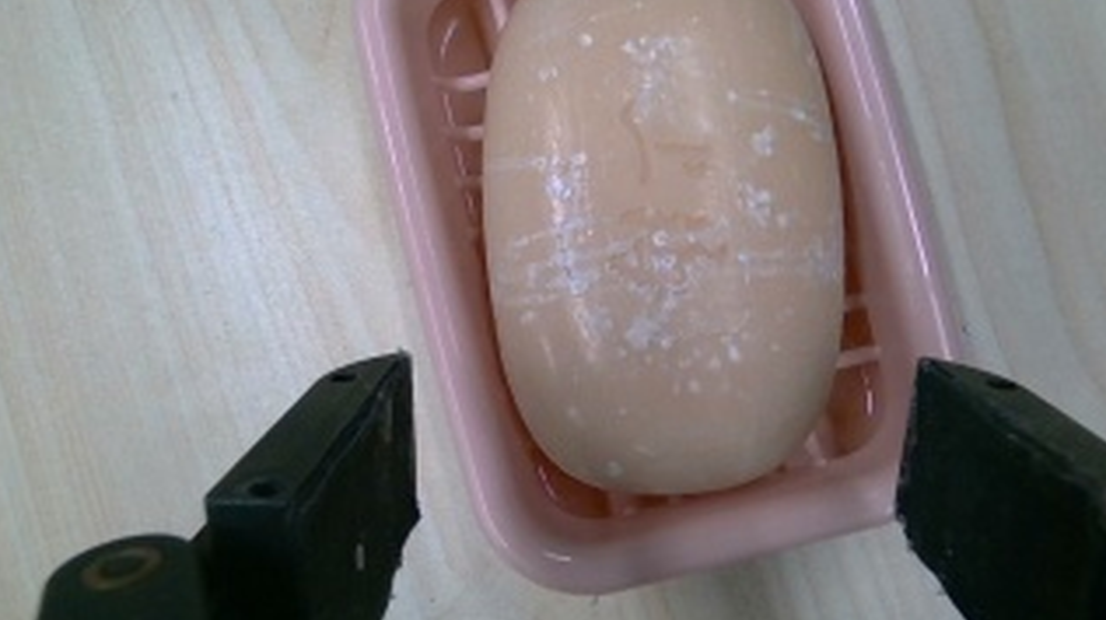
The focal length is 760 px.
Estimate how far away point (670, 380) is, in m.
0.115
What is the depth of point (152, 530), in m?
0.163
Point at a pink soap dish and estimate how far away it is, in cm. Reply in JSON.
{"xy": [593, 541], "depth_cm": 12.6}
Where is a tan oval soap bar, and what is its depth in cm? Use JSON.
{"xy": [663, 197], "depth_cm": 11.5}
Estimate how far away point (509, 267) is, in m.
0.120
